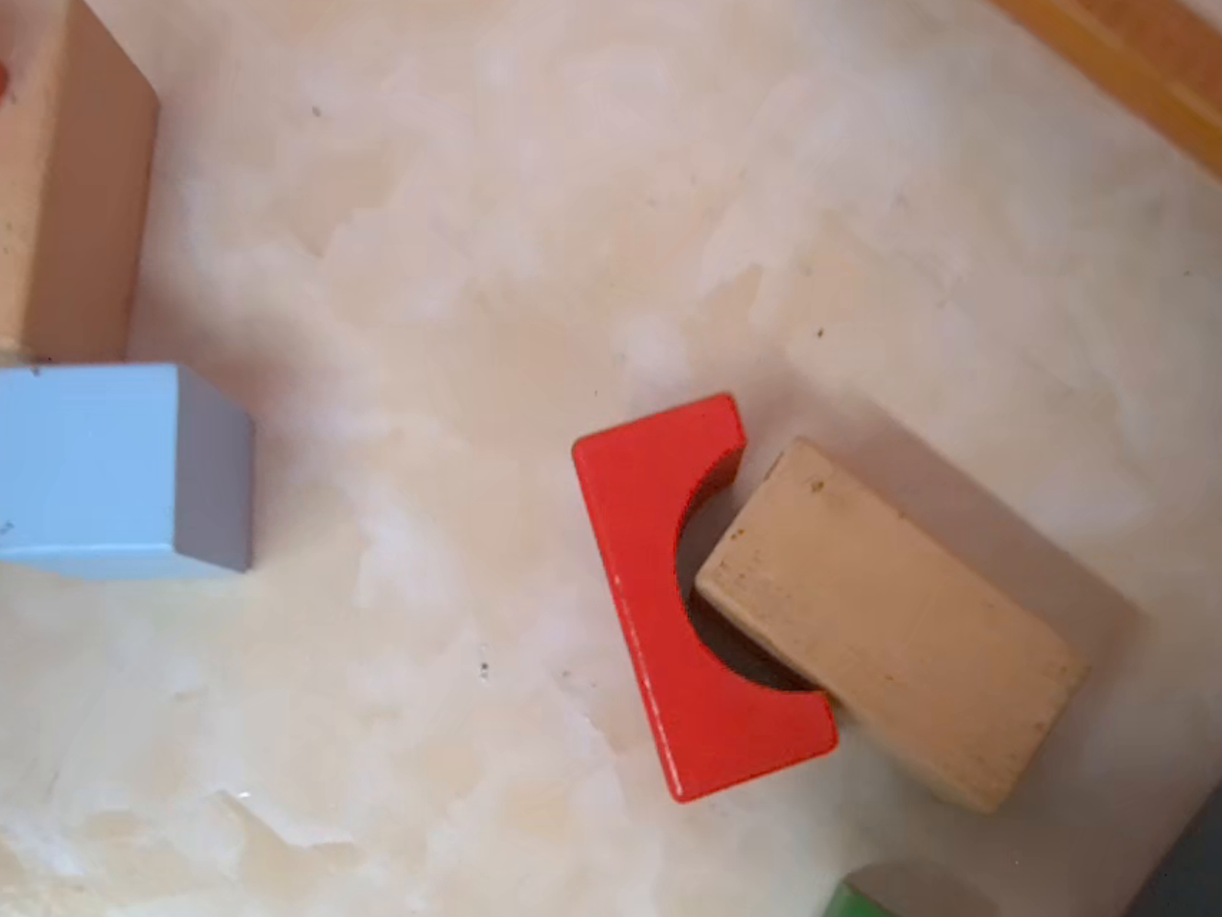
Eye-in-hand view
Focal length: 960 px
Looking at the tan block located at (957, 677), how wide is it in millimeters?

29 millimetres

The length of the tan block located at (957, 677) is what in millimeters?

58 millimetres

How far is the red arch block located at (737, 730) from the tan block located at (957, 677) in millimeters?

36 millimetres

